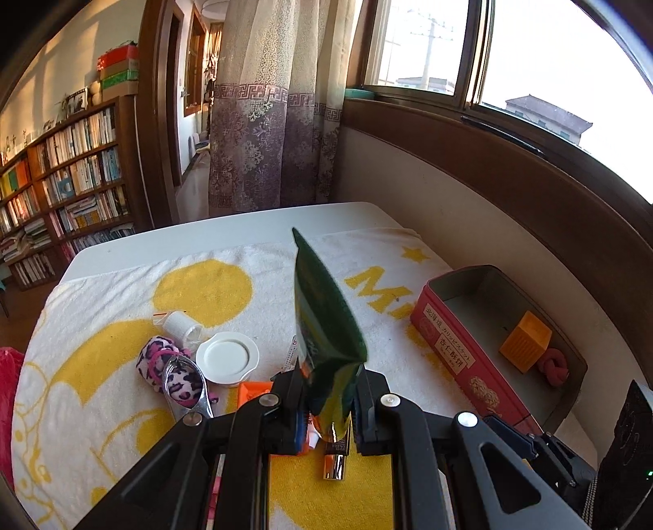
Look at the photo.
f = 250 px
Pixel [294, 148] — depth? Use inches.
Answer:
28.6 inches
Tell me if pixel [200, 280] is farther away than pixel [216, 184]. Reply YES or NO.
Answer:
NO
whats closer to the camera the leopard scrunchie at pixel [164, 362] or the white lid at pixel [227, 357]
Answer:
The leopard scrunchie
